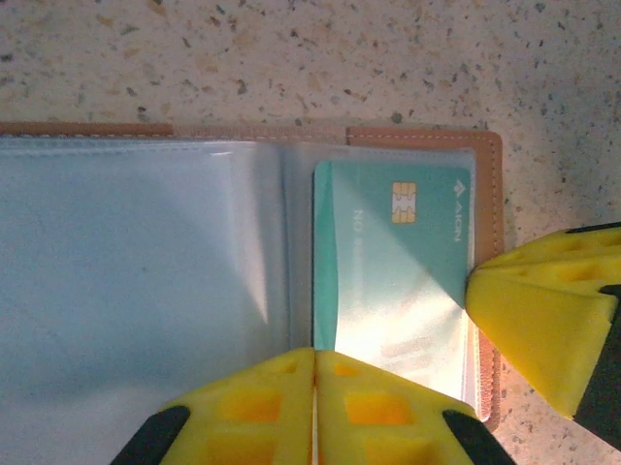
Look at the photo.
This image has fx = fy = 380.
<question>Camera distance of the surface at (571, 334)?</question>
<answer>8.9 centimeters</answer>
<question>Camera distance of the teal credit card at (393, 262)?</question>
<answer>9.7 centimeters</answer>
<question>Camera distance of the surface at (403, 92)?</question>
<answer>11.1 centimeters</answer>
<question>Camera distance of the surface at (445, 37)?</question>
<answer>11.5 centimeters</answer>
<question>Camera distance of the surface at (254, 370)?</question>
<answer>7.7 centimeters</answer>
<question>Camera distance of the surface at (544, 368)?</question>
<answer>9.6 centimeters</answer>
